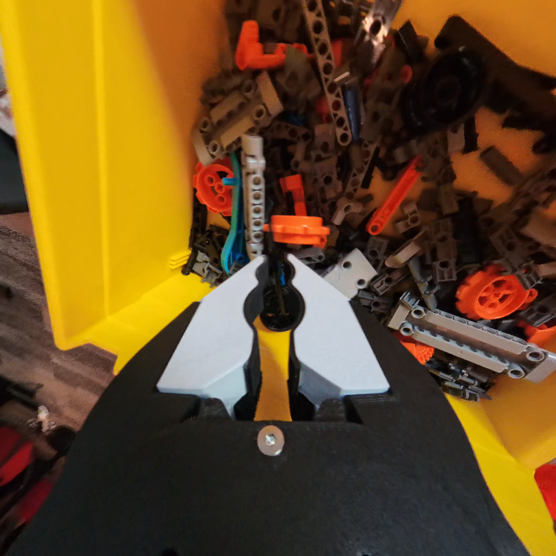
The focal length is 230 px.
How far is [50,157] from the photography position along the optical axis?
0.088 metres

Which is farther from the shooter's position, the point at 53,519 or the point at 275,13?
the point at 275,13

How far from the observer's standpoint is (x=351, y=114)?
0.125 m

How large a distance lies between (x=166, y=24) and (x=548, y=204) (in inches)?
8.21

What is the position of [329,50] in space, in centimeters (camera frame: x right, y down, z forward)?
(2.5, -11.1, 11.4)

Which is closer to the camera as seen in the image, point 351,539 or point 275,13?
point 351,539

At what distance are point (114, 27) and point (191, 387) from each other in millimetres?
132

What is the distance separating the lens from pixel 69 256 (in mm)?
110

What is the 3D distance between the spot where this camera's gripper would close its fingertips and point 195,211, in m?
0.078

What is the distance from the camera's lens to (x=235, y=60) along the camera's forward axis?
0.419ft

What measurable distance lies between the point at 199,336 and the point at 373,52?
15.5cm

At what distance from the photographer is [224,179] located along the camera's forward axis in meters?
0.142

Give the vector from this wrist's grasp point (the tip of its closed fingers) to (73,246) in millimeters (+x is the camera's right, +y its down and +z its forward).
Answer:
(-96, -1, -42)

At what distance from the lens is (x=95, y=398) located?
1.740 meters

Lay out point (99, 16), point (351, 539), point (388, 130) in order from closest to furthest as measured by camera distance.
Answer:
point (351, 539) → point (99, 16) → point (388, 130)

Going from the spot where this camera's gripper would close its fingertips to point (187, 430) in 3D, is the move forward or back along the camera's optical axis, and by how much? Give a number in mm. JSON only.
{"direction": "back", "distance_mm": 101}

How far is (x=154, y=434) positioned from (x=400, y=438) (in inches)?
2.25

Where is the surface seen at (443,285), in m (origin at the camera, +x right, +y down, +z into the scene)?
(0.105, 0.005, 0.147)

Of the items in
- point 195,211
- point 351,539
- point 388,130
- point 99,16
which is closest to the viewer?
point 351,539

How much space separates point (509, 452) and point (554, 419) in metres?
0.036

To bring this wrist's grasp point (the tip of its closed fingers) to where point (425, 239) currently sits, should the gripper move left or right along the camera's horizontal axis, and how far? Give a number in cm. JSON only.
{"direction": "right", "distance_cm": 9.1}

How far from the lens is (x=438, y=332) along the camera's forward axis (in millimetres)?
156

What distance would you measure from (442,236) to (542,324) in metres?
0.079

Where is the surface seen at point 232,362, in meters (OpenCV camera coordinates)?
(-0.014, 0.026, 0.071)

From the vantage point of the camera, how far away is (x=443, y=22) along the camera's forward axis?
0.337 feet

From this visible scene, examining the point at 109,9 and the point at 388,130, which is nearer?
the point at 109,9

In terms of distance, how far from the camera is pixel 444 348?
0.154 m
